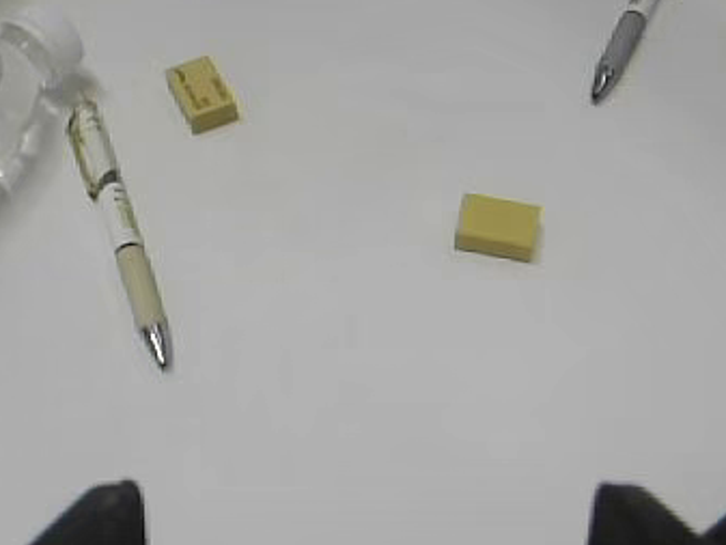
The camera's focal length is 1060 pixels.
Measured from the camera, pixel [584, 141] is 45.5 cm away.
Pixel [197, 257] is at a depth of 41.8 cm.
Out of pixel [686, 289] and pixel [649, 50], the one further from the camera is pixel [649, 50].
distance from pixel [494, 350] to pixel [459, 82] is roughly 13.9 cm
